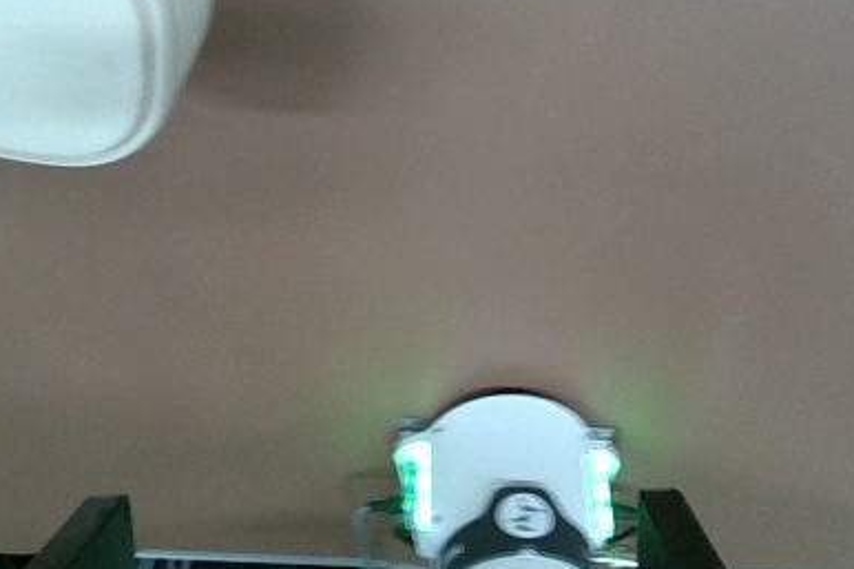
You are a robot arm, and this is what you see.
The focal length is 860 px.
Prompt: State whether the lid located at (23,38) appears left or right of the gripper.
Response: left

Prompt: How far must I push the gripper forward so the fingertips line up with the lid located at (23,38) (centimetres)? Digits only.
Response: 25.6

